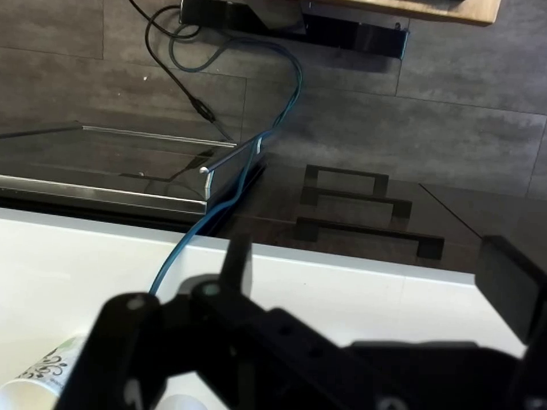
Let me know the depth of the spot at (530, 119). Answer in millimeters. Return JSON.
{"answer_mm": 1275}
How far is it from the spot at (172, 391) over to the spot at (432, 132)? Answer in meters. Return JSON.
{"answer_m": 1.087}
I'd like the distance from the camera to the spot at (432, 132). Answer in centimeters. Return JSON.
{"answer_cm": 131.5}
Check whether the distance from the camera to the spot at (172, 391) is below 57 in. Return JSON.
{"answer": true}
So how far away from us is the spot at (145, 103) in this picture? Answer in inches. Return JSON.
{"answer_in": 54.8}
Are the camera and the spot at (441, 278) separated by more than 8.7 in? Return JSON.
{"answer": true}
